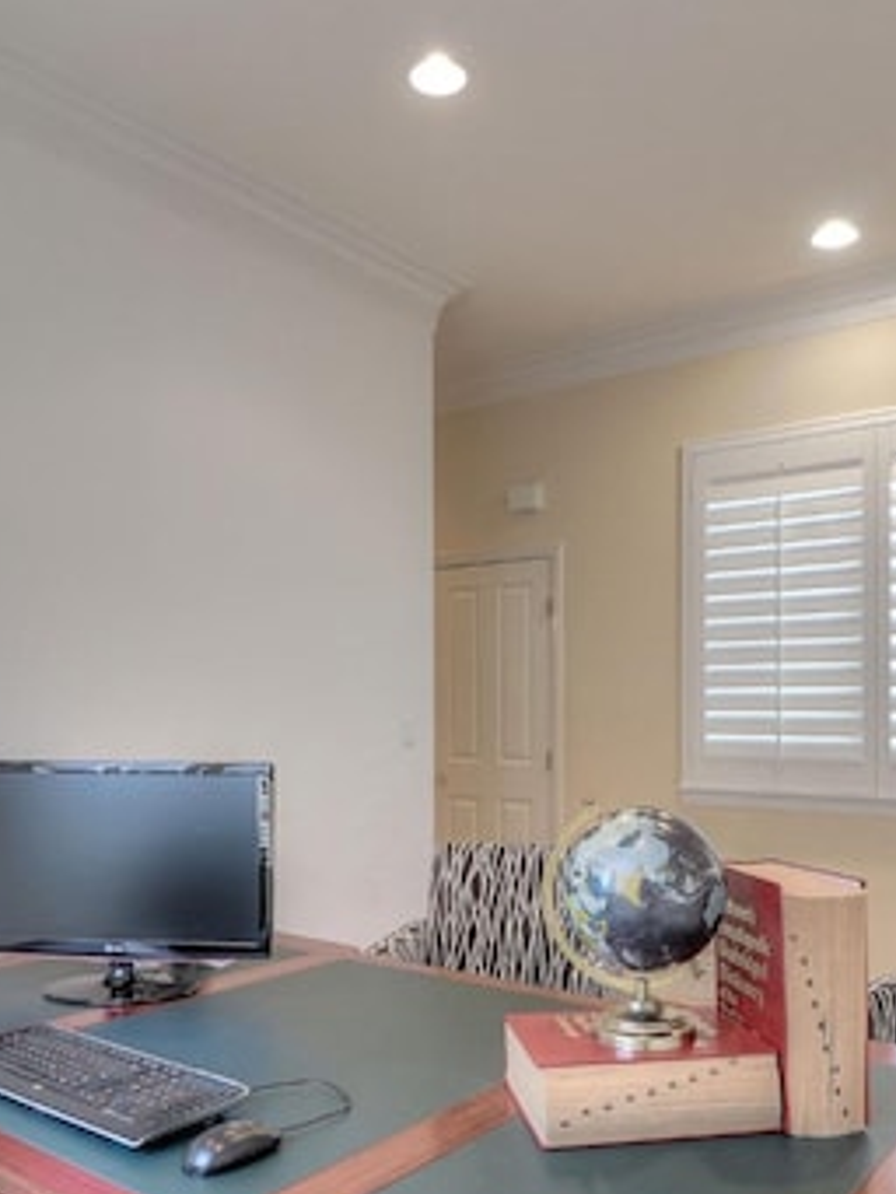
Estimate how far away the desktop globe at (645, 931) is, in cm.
120.4
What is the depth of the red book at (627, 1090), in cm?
118.0
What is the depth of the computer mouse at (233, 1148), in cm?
114.7
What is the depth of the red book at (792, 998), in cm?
118.5
